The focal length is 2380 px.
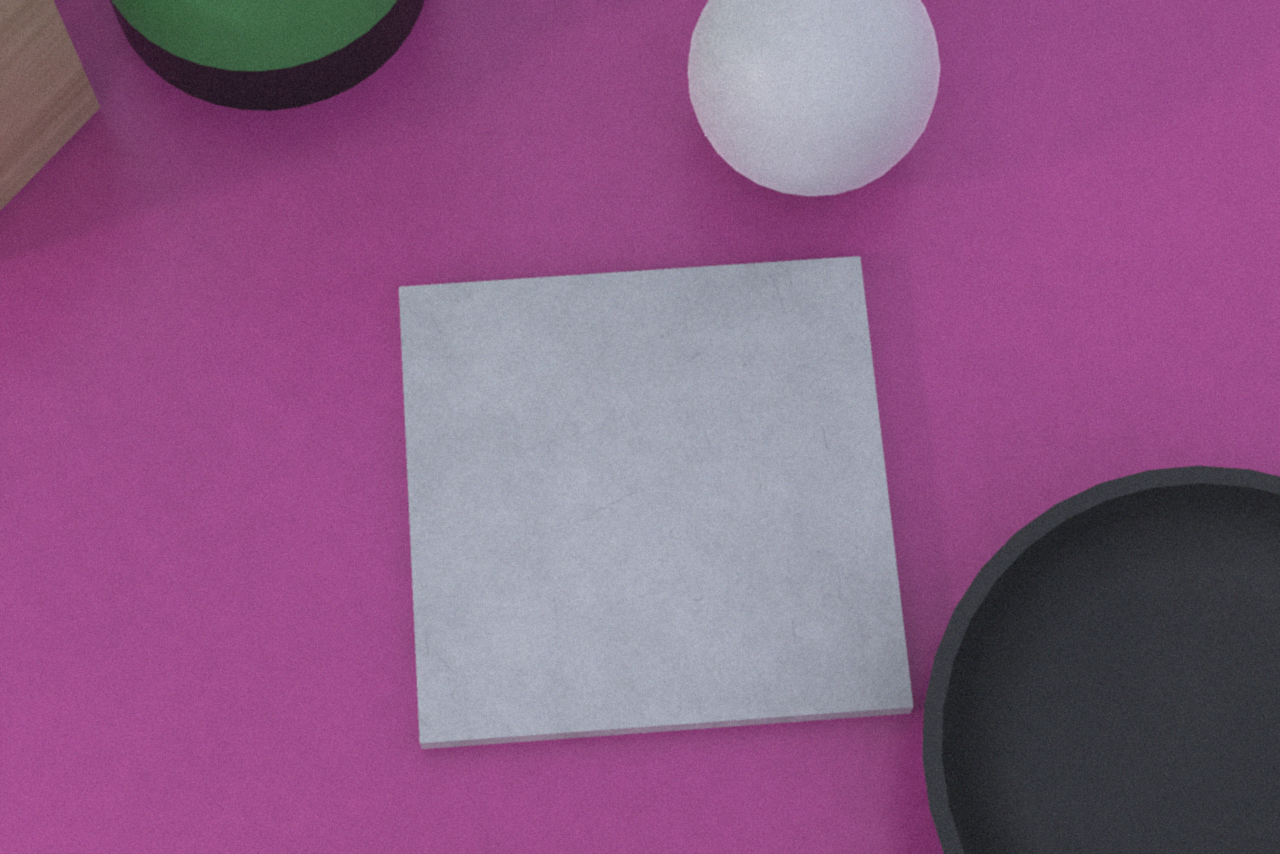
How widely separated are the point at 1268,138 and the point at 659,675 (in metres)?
0.148

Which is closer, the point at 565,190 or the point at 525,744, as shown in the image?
the point at 525,744

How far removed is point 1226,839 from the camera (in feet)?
1.243

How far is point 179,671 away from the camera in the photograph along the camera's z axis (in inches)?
15.38

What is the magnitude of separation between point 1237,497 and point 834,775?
7.9 centimetres

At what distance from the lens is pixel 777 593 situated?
15.41 inches

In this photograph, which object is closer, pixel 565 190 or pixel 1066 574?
pixel 1066 574

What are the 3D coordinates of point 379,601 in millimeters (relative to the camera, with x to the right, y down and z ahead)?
(-43, 29, 395)

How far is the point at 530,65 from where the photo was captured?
42.9cm

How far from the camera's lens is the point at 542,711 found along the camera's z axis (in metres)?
0.384

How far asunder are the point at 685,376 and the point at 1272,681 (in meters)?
0.109

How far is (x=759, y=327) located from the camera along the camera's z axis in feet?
1.337

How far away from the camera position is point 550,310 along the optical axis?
1.339 feet

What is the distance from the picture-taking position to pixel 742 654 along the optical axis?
1.272ft

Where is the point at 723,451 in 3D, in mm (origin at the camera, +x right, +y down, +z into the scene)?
(14, 4, 400)

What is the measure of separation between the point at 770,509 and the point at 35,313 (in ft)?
0.432
